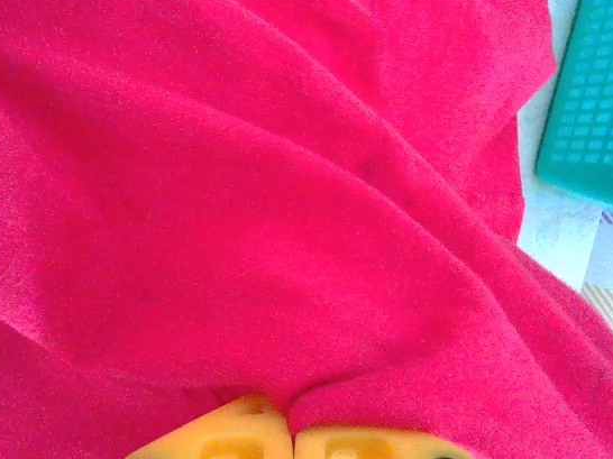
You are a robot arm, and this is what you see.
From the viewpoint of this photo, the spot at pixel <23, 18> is 11.1cm away.
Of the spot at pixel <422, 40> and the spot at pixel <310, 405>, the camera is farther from the spot at pixel <422, 40>.
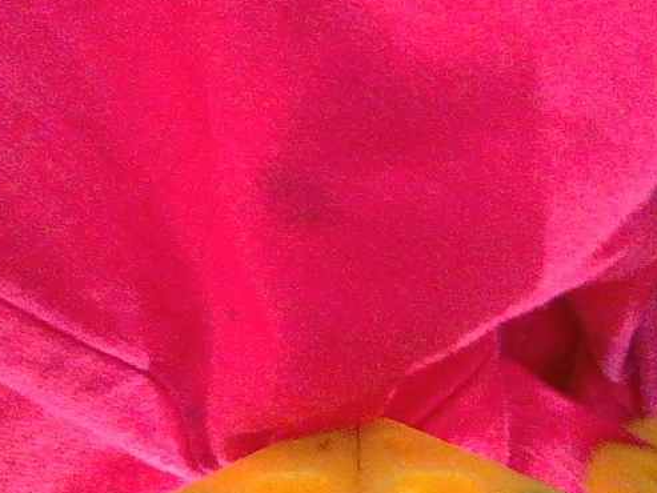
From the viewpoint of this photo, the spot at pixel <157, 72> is 7.4cm away.
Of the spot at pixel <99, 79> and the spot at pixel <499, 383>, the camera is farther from the spot at pixel <499, 383>.
